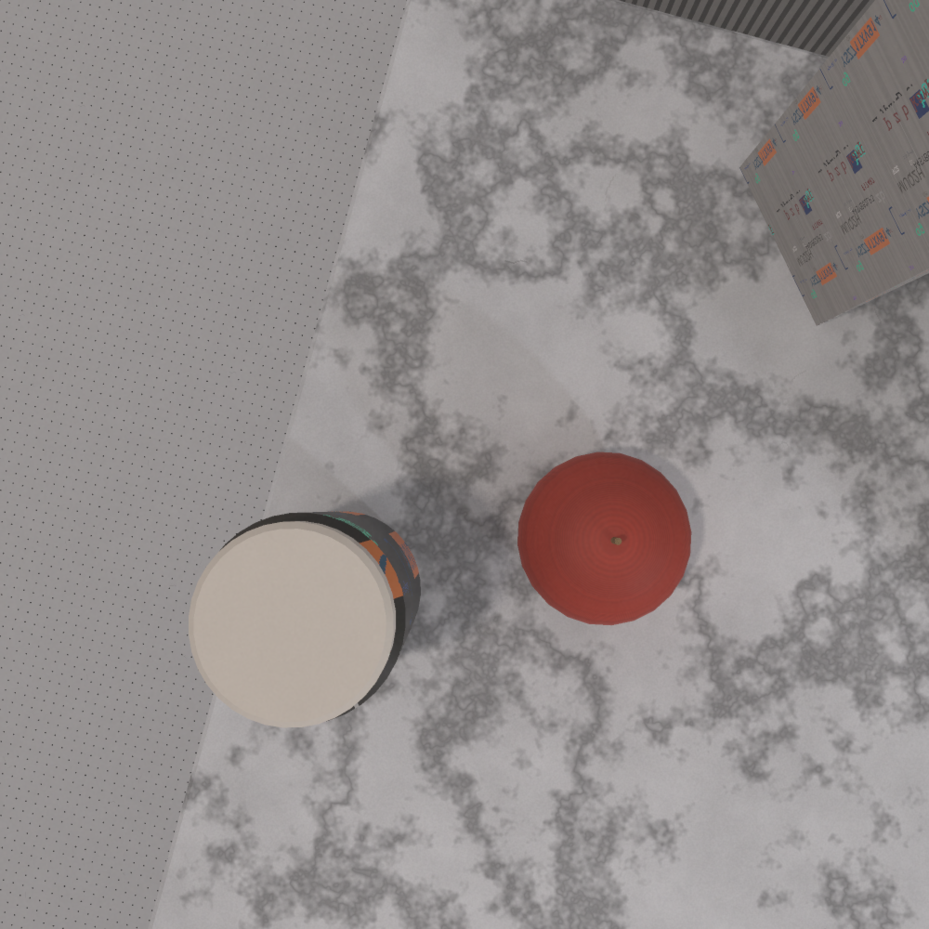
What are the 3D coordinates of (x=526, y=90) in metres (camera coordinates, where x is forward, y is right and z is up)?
(0.474, 0.026, 0.159)

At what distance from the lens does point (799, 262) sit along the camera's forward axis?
45.6cm

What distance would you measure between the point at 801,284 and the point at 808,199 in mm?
53

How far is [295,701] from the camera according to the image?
1.046 feet

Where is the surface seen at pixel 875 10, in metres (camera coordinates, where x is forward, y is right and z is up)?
(0.318, 0.118, 0.130)

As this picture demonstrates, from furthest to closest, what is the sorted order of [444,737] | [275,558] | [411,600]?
[444,737], [411,600], [275,558]

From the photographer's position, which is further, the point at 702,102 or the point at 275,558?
the point at 702,102

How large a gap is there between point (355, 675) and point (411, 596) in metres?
0.06

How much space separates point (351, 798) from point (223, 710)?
0.07 metres

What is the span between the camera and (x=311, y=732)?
0.46 metres

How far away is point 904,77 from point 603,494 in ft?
0.55

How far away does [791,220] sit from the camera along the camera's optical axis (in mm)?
444

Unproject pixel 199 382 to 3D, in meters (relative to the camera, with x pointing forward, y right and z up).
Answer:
(1.157, -0.276, 0.086)

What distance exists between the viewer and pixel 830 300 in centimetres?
44.3

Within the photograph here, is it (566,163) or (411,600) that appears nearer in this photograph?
(411,600)

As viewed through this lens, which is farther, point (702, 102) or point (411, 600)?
point (702, 102)

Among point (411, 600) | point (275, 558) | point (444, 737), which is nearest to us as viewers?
point (275, 558)

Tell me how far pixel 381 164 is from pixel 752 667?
10.36 inches

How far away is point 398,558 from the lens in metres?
0.38

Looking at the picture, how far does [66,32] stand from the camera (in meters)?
1.17

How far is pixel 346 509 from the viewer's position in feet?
1.53

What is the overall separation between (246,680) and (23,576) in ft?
3.02

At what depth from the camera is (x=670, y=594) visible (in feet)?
1.39
